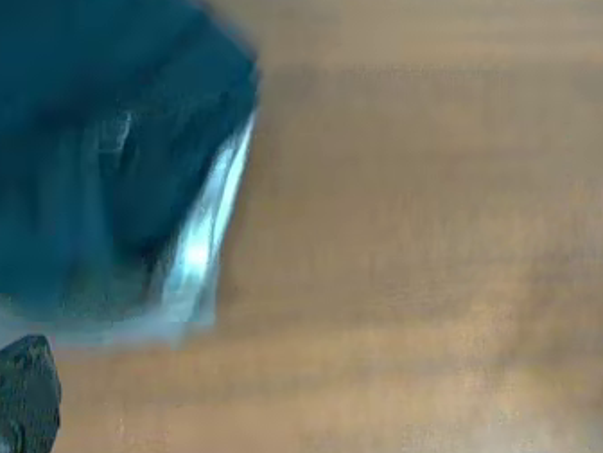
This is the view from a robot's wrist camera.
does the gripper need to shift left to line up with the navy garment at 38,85 Yes.
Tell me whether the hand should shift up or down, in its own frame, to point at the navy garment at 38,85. Down.
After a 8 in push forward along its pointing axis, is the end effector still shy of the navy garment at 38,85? Yes.
